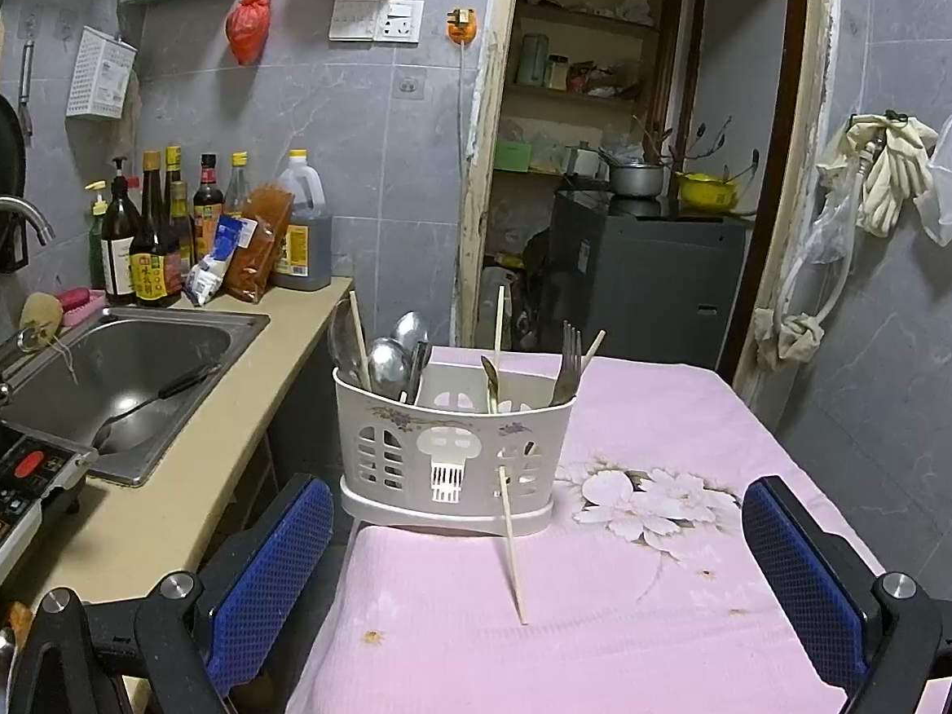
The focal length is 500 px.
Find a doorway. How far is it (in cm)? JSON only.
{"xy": [689, 79], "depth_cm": 187.8}
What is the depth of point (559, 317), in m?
1.689
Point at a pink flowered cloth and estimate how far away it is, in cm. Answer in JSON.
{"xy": [657, 694], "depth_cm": 26.5}
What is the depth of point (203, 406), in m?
0.476
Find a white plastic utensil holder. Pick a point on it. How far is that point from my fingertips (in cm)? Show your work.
Where the fingertips would meet: pixel (537, 468), depth ≈ 13.1 cm
White plastic utensil holder: pixel (416, 465), depth ≈ 36.5 cm
Forward = object depth - fingertip depth = 36.5 - 13.1 = 23.4 cm
Right of the fingertips ≈ -9.1 cm
Down from the fingertips ≈ 6.3 cm
Total distance = sqrt(forward^2 + right^2 + down^2) = sqrt(23.4^2 + (-9.1)^2 + 6.3^2) = 25.9 cm
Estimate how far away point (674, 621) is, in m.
0.327
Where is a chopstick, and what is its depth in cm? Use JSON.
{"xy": [516, 587], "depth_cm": 34.6}
